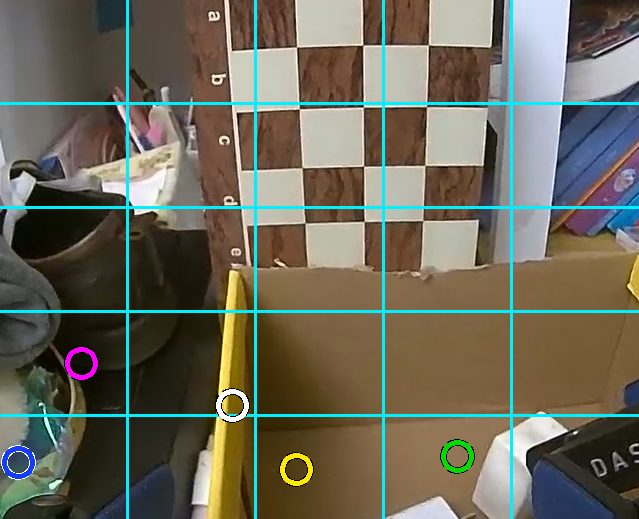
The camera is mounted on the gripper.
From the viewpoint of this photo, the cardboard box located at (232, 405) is 10.1 inches away.
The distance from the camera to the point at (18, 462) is 11.4 inches.
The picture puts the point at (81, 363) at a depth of 14.4 inches.
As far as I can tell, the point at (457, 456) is 14.3 inches from the camera.
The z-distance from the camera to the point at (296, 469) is 14.2 inches.
